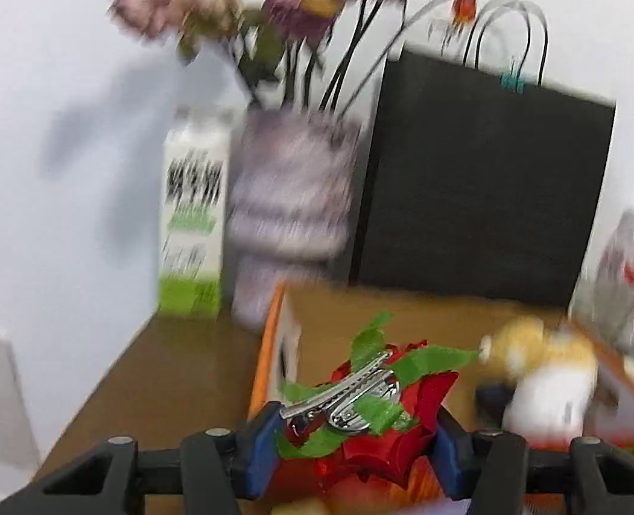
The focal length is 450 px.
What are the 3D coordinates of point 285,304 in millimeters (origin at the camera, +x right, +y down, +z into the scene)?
(-32, 46, 443)

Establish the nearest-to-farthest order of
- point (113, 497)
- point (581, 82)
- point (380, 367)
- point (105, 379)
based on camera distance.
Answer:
point (113, 497) < point (380, 367) < point (105, 379) < point (581, 82)

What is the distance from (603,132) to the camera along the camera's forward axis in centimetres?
41.0

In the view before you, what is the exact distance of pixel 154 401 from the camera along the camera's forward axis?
13.83 inches

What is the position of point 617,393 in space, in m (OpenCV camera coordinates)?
(0.282, 0.123, 0.342)

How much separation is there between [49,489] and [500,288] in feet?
1.582

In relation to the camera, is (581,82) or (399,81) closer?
(399,81)

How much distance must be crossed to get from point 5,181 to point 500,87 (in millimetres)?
709

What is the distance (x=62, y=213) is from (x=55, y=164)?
0.243ft

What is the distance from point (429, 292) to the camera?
482 mm

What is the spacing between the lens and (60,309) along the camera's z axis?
64.3 cm

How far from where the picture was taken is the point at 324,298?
463mm

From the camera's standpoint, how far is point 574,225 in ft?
1.454

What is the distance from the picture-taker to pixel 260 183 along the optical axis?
0.448m

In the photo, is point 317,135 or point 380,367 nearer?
point 380,367

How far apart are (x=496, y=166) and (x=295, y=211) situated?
0.715ft

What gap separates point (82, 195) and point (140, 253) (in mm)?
126

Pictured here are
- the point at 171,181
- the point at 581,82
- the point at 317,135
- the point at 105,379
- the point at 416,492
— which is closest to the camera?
the point at 416,492

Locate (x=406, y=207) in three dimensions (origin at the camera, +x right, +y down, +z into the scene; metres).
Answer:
(0.093, -0.053, 0.462)

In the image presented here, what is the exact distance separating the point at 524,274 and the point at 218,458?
0.458m

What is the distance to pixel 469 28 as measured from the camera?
0.500m

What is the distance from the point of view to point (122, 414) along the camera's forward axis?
12.86 inches

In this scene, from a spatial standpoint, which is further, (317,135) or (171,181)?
(171,181)
